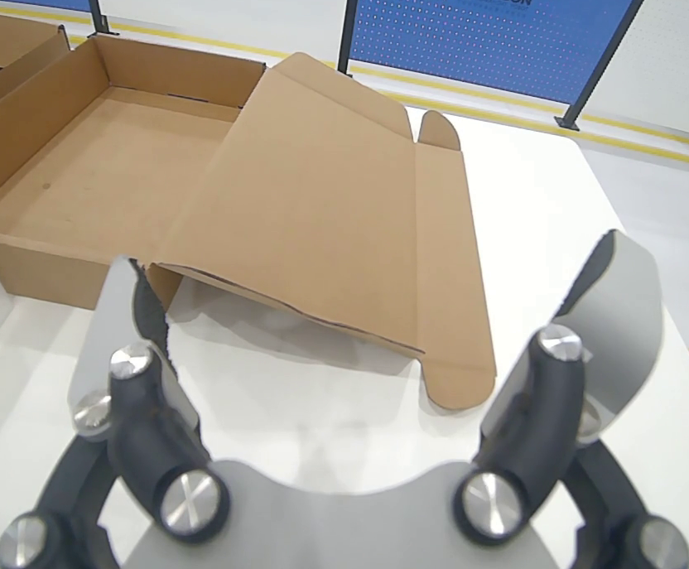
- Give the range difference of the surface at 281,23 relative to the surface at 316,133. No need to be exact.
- by 1718mm
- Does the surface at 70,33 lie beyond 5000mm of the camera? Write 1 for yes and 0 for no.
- 0
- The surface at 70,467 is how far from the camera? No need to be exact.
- About 80mm.
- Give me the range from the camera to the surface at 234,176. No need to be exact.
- Roughly 325mm.
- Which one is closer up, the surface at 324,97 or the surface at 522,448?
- The surface at 522,448, by the look of it.
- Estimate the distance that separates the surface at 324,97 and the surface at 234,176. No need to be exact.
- Close to 199mm.
